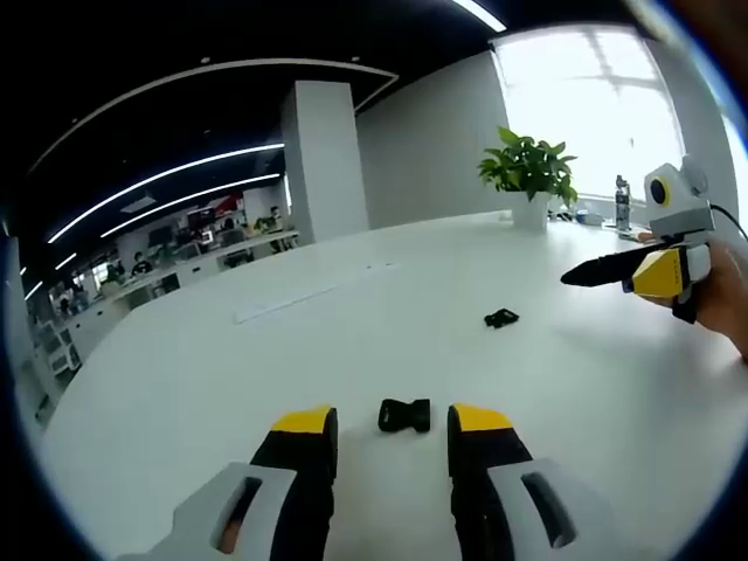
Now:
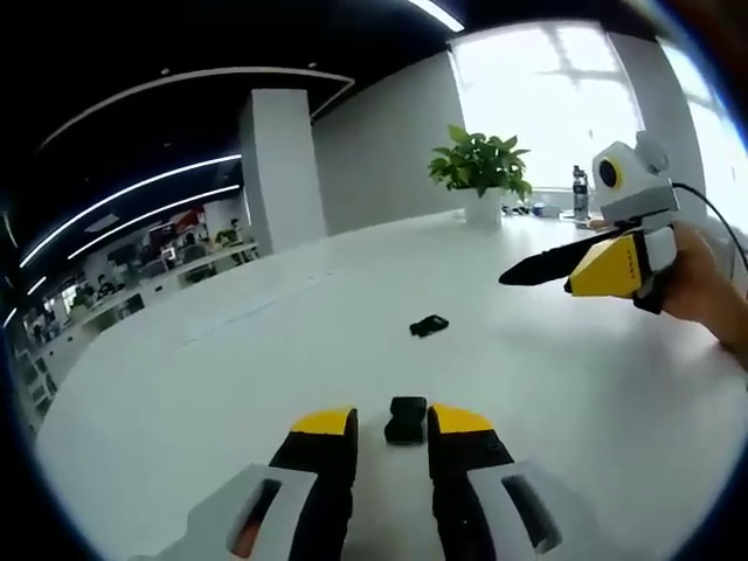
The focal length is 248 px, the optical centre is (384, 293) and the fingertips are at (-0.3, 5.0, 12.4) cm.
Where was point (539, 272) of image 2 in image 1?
[596, 276]
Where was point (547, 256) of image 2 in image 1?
[603, 261]
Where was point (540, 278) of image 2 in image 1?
[597, 281]
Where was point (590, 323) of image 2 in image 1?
[632, 328]
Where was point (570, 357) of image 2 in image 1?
[611, 359]
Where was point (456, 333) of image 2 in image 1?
[514, 330]
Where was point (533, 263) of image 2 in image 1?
[590, 267]
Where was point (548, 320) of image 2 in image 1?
[594, 323]
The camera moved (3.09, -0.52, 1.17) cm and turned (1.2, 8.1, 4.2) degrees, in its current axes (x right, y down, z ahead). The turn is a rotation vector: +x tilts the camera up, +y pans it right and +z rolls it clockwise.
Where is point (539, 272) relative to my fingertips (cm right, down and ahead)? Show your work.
Match in image 1: (596, 276)
Lens distortion: too large to triangulate
Depth ~ 18.6 cm
Right of the camera ~ 13.5 cm
Down from the camera ~ -1.8 cm
From the fingertips = (right, down, depth) - fingertips = (13.5, -1.8, 18.6) - (-0.3, 5.0, 12.4) = (13.8, -6.8, 6.2) cm
Would the fingertips close on that exact spot? no
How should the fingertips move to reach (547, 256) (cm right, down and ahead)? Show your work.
Match in image 1: (603, 261)
Lens distortion: too large to triangulate
Depth ~ 18.2 cm
Right of the camera ~ 14.3 cm
Down from the camera ~ -3.2 cm
From the fingertips = (right, down, depth) - fingertips = (14.3, -3.2, 18.2) - (-0.3, 5.0, 12.4) = (14.6, -8.2, 5.8) cm
Would the fingertips close on that exact spot? no
